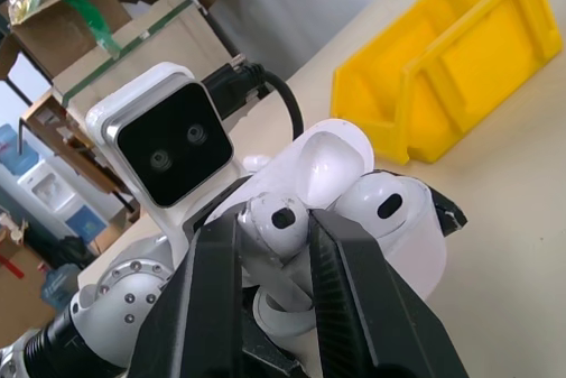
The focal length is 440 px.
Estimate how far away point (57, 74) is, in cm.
94.3
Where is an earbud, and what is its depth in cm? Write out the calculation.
Pixel: (374, 203)
Edge pixels: (355, 183), (399, 227)
Apparent size = √((399 − 355)² + (227 − 183)²) = 62 px
Physical size ≈ 1.4 cm
Depth = focal length × physical size / apparent size = 440 × 1.4 / 62 = 9.9 cm
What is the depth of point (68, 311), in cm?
25.0
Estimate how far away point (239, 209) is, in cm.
11.0
